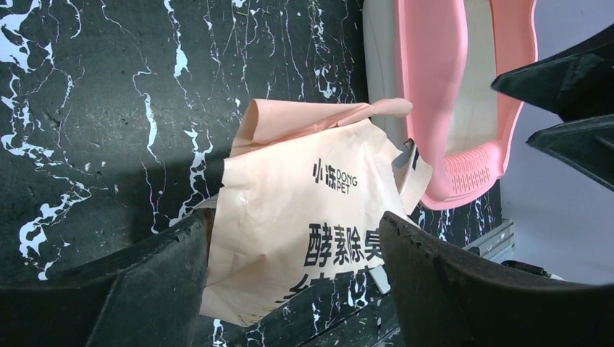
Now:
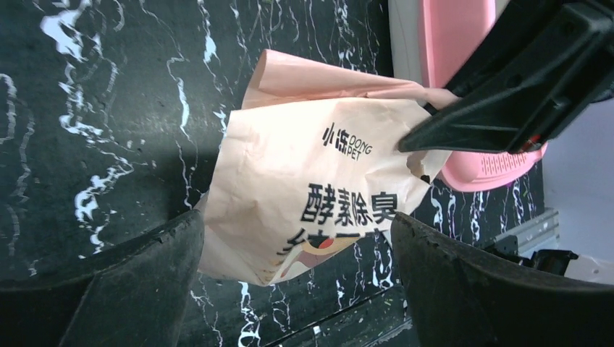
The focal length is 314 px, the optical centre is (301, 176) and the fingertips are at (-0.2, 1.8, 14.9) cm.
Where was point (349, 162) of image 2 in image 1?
[340, 197]
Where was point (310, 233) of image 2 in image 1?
[312, 277]
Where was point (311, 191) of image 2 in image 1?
[312, 231]
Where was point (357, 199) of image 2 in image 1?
[352, 234]
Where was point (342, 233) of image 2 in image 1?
[340, 272]
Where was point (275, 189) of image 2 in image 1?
[278, 236]
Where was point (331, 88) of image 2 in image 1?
[309, 124]
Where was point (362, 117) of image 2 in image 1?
[339, 148]
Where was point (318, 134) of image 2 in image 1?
[308, 171]
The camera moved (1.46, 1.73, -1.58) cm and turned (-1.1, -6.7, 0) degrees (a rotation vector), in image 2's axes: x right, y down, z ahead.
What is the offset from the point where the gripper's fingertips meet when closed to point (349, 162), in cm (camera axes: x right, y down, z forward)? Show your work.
Same point in image 1: (340, 197)
Lens distortion: small
Without the rotation = (340, 197) rotated by (1.1, 6.7, 0) degrees = (378, 191)
Parallax in x = 378 - 349 = 29 px
Pixels from centre = 378 - 301 = 77 px
Depth = (focal length * move right - pixels from centre * move ahead) / parallax = (314 * 1.46 - 77 * (-1.58)) / 29 = (458.44 - (-121.66)) / 29 = 580.1 / 29 = 20.0 cm
Right of the camera = (x - centre x) * depth / focal length = (349 - 301) * 20.0 / 314 = 3.1 cm
Down from the camera = (y - centre y) * depth / focal length = (162 - 176) * 20.0 / 314 = -0.9 cm
From the fingertips = (right, down, depth) - fingertips = (3.1, -0.9, 20.0) - (-0.2, 1.8, 14.9) = (3.3, -2.7, 5.1) cm
Is that point where the fingertips would close? no
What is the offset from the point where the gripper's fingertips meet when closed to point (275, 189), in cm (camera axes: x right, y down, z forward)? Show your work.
Same point in image 1: (278, 236)
Lens distortion: small
Without the rotation = (278, 236) rotated by (1.1, 6.7, 0) degrees = (315, 230)
Parallax in y = 230 - 189 = 41 px
Pixels from centre = 230 - 176 = 54 px
Depth = (focal length * move down - pixels from centre * move ahead) / parallax = (314 * 1.73 - 54 * (-1.58)) / 41 = (543.22 - (-85.32)) / 41 = 628.54 / 41 = 15.3 cm
Right of the camera = (x - centre x) * depth / focal length = (275 - 301) * 15.3 / 314 = -1.3 cm
Down from the camera = (y - centre y) * depth / focal length = (189 - 176) * 15.3 / 314 = 0.6 cm
From the fingertips = (right, down, depth) - fingertips = (-1.3, 0.6, 15.3) - (-0.2, 1.8, 14.9) = (-1.1, -1.2, 0.4) cm
Is that point where the fingertips would close? maybe
